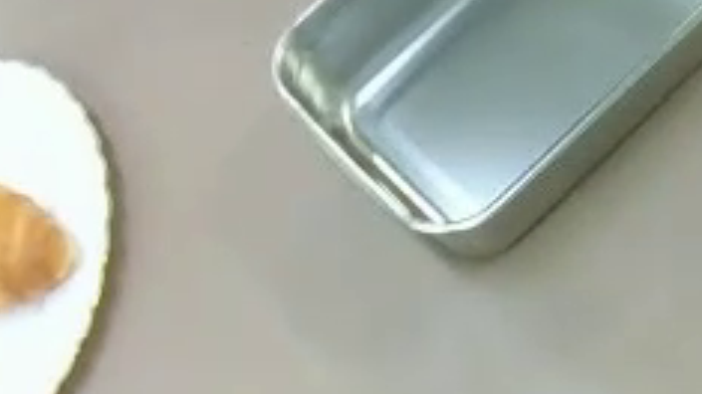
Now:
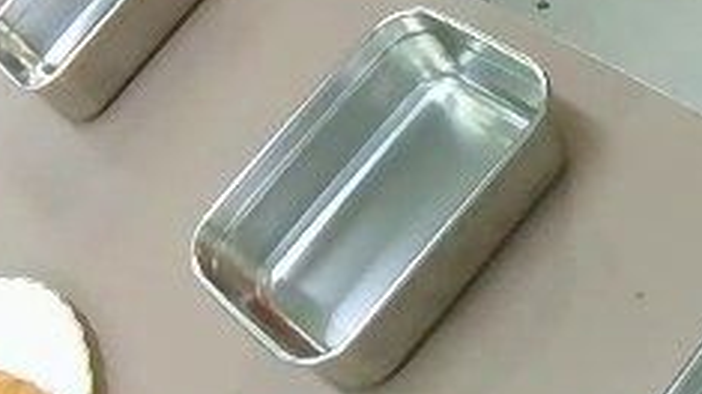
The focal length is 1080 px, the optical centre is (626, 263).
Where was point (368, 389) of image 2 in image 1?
[482, 260]
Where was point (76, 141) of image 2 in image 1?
out of view
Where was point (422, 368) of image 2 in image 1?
[551, 242]
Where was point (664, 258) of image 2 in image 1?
out of view
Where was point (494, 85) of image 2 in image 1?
out of view
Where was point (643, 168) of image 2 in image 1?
out of view
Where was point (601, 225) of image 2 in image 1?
out of view
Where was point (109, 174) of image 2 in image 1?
out of view
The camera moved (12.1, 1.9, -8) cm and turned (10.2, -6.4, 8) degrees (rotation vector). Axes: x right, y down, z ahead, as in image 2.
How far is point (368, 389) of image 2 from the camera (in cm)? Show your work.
In image 1: (482, 260)
Lens distortion: small
With the camera's turn undone = (482, 260) rotated by (-10.2, 6.4, -8) degrees = (617, 465)
Parallax in x = 617 - 368 = 249 px
Pixels from centre = 617 - 626 = -9 px
Depth = (focal length * move right - pixels from centre * move ahead) / parallax = (1080 * 12.1 - (-9) * (-8)) / 249 = (13068 - 72) / 249 = 12996 / 249 = 52.2 cm
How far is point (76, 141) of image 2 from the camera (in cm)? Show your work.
In image 1: out of view, so can't triangulate
Depth by eye ≈ 67.4 cm
